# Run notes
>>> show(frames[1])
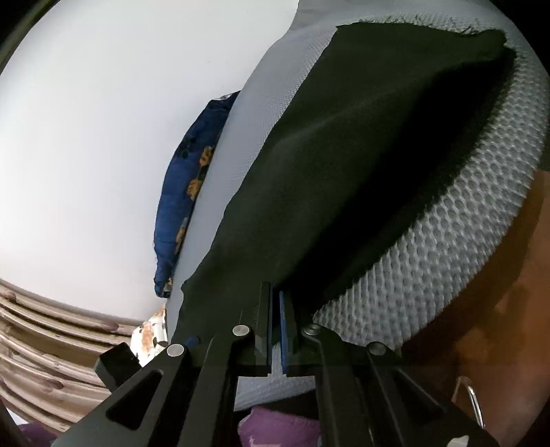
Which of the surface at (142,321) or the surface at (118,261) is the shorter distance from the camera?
surface at (118,261)
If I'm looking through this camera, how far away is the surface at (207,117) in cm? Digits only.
48.6
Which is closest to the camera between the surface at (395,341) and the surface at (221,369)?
surface at (221,369)
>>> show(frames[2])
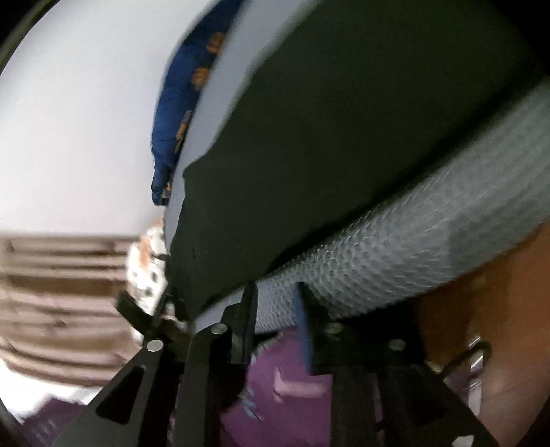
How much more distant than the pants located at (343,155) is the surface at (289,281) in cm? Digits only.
3.5
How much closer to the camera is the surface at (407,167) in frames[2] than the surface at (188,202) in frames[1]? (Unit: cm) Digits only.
52.7
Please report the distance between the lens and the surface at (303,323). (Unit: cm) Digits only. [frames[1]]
8.7
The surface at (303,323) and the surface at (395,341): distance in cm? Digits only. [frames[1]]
5.2
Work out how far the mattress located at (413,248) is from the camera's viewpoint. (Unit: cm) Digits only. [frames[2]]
7.2
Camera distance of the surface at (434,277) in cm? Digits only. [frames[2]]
6.5
